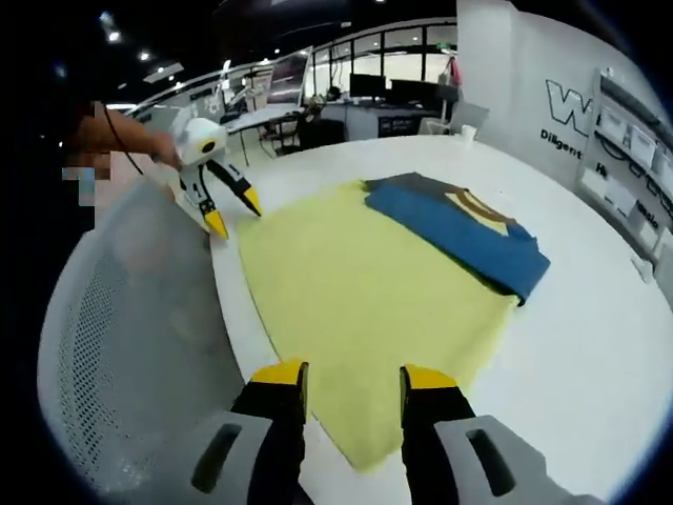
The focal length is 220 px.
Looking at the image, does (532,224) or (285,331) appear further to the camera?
(532,224)

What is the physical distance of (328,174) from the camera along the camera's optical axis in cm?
46.4

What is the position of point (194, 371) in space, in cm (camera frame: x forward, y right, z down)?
(14.1, -13.4, 9.4)

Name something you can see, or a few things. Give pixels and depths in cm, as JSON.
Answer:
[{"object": "template", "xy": [358, 294], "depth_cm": 23.2}, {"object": "garment", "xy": [463, 237], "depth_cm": 29.4}]

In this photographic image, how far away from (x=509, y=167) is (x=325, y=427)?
91.0cm

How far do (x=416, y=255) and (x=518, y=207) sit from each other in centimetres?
34.1

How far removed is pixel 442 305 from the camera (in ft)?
0.714

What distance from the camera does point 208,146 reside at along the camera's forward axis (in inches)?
9.09

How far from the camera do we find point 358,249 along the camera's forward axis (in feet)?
0.919

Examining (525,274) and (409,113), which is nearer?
(525,274)

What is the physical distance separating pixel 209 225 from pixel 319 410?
28.3cm

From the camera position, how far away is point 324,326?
204 mm

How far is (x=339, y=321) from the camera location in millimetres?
209

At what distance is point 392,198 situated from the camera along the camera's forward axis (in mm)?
362

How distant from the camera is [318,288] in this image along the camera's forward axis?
23.7cm

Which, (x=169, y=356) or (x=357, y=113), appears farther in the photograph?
(x=357, y=113)

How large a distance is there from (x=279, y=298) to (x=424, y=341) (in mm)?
154

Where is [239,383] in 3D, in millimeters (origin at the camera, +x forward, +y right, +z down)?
(167, -102, 112)
